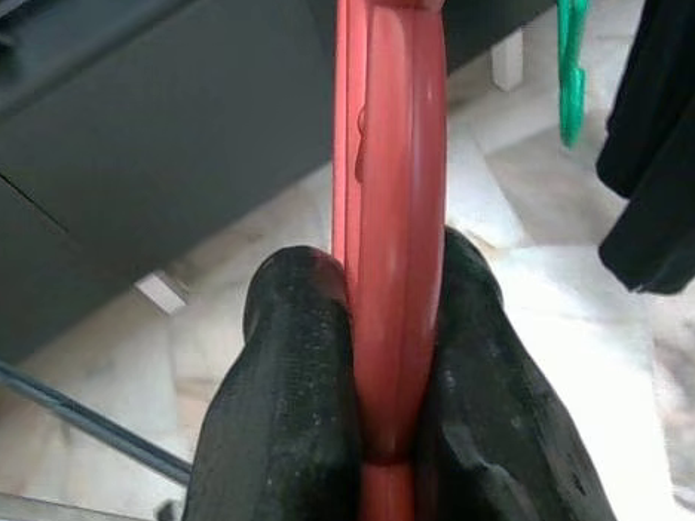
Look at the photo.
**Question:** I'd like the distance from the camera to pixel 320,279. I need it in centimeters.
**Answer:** 7.7 centimeters.

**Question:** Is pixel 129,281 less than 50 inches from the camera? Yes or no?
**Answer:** Yes.

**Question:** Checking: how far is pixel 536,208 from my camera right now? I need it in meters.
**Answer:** 1.018 meters.

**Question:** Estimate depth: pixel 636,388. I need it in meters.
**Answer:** 0.853 meters.

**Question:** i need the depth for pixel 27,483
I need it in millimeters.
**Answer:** 1006 millimeters.

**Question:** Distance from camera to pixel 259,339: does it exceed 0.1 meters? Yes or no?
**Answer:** No.

